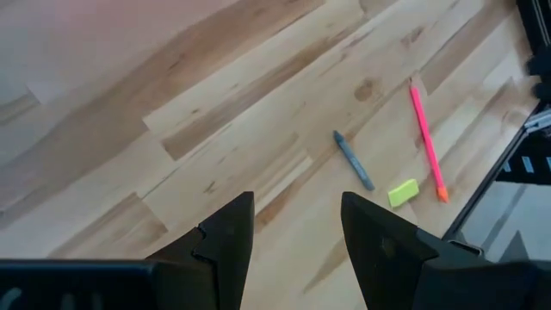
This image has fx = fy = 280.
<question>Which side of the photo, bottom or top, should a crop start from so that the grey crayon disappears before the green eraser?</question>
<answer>Top.</answer>
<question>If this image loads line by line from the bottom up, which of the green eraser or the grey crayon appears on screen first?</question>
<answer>The green eraser.</answer>
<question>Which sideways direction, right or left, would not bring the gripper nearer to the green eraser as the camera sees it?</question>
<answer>Left.</answer>
